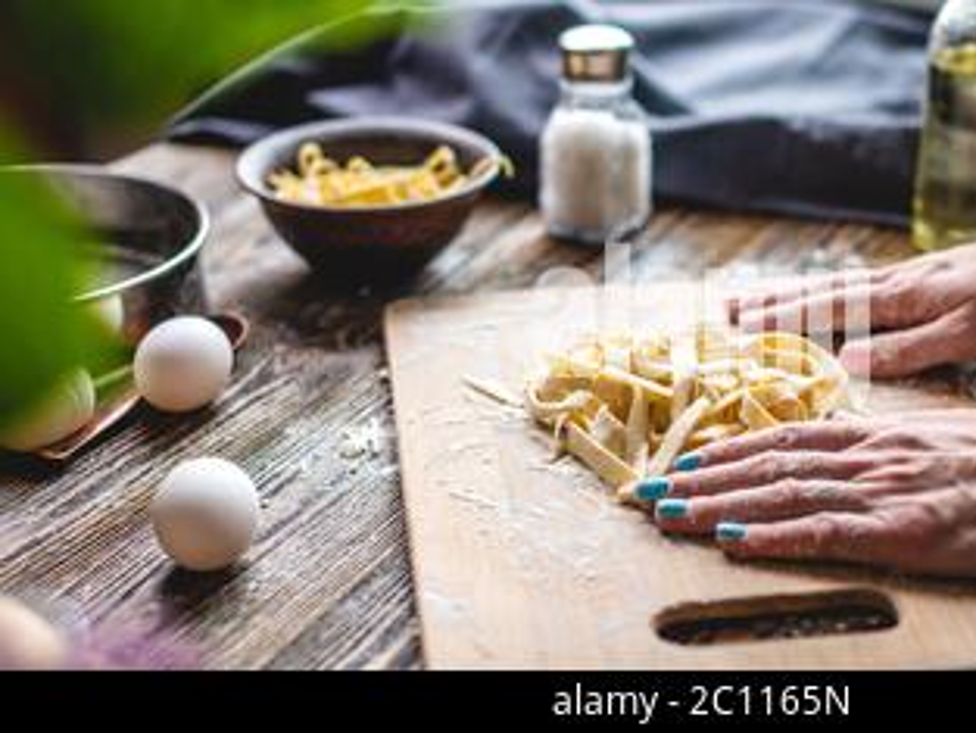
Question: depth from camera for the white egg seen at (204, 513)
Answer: 91.6 cm.

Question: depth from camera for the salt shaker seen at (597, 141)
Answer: 123.4 cm.

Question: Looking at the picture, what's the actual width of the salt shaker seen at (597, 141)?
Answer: 5.9 cm.

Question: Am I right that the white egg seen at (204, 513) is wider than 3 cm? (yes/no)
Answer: Yes.

